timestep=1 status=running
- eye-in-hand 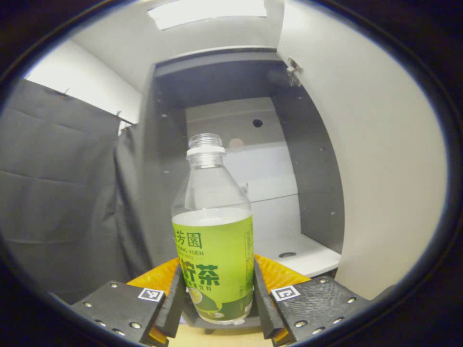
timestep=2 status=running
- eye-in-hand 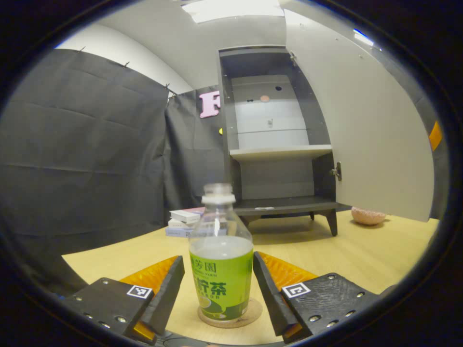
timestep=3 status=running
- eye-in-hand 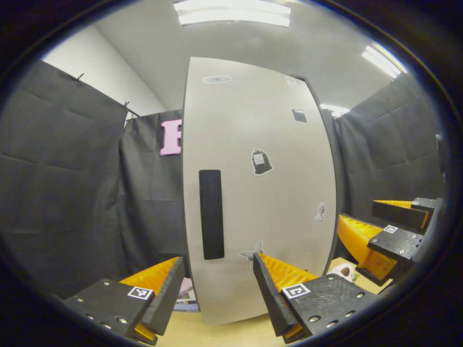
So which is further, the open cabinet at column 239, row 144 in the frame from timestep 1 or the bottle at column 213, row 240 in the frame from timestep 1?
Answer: the open cabinet
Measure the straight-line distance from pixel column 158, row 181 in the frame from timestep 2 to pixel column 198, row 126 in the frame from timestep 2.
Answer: 61.9 centimeters
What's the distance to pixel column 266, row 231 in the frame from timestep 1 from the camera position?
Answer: 51.8 centimeters
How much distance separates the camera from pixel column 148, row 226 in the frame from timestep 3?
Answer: 84.8 centimeters
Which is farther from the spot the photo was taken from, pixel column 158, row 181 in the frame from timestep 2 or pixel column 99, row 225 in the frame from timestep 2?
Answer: pixel column 158, row 181 in the frame from timestep 2
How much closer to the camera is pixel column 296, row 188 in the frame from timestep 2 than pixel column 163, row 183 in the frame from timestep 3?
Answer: 32.5 centimeters
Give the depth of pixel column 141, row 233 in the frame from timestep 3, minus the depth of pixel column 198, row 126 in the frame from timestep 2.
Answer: -42.5 centimeters
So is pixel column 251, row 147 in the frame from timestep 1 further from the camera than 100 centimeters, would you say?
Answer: no
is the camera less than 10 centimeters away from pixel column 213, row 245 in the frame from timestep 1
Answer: yes
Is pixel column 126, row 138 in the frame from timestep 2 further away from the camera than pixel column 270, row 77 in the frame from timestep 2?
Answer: yes
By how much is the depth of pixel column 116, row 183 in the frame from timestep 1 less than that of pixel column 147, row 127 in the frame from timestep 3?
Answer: 16.2 centimeters
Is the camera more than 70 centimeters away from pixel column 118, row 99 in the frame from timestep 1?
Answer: yes
